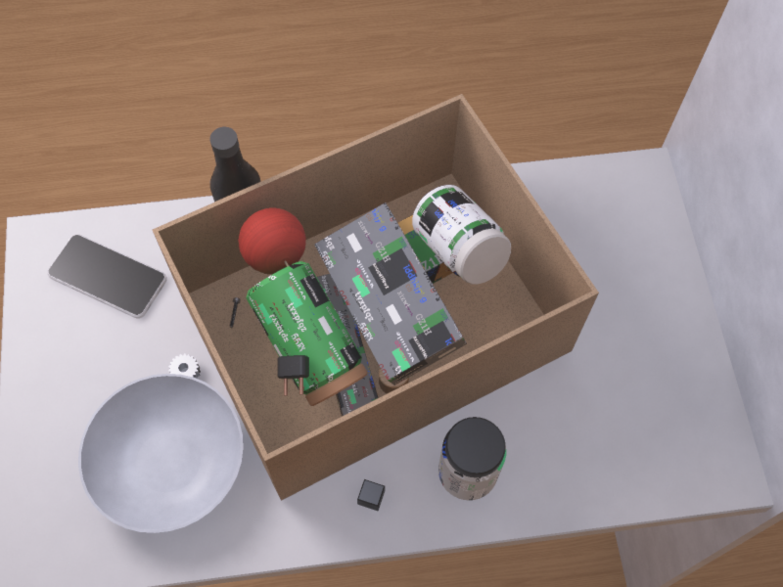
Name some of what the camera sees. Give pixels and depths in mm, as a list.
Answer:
- box [390,294]: 1108 mm
- jar [472,458]: 1043 mm

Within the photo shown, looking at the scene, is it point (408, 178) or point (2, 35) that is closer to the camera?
point (408, 178)

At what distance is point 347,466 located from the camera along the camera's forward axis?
3.769 ft

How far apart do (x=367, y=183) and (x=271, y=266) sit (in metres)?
0.193

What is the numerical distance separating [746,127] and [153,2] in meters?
1.716

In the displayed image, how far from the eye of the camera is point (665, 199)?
1310 mm

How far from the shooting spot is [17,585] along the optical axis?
1089 mm

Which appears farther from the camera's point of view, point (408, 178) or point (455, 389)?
point (408, 178)

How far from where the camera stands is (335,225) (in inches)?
50.47

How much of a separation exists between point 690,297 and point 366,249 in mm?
432

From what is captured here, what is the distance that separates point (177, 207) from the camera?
1.299 metres

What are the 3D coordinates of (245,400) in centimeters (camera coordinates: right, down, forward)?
(-17.7, 13.0, 118.1)

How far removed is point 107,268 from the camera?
125.0 cm

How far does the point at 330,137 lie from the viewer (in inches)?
87.78

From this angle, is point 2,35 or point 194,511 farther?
point 2,35

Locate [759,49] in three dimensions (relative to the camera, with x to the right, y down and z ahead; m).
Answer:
(0.392, -0.261, 1.041)

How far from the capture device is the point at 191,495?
1129mm

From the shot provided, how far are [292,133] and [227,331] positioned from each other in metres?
1.095
